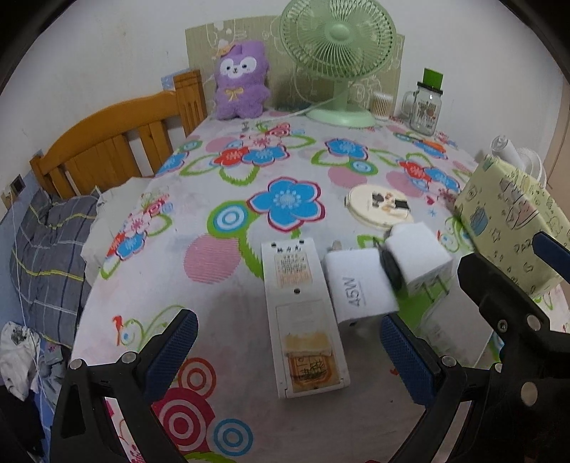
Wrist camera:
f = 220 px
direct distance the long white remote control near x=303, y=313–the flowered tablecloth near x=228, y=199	16.7cm
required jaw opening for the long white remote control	4.3cm
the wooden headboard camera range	50.0cm
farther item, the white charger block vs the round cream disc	the round cream disc
